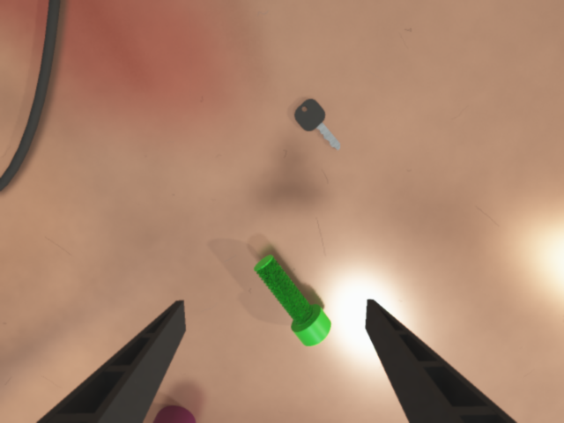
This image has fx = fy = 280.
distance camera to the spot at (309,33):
8.2 in
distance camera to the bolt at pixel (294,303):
8.9 in
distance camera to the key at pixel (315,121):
8.6 in
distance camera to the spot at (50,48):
8.3 in
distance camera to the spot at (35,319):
10.4 in
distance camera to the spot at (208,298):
10.0 in
